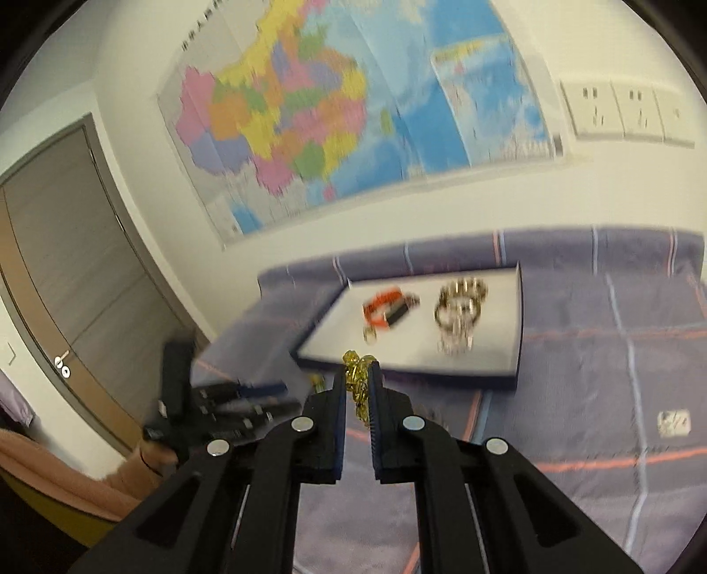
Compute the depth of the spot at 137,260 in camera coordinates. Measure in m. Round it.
approx. 1.11 m

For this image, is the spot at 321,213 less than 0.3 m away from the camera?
no

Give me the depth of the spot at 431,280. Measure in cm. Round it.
approx. 40 cm

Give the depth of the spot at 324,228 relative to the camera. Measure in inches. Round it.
approx. 22 in

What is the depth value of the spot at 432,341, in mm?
approx. 321 mm

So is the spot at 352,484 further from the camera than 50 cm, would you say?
no

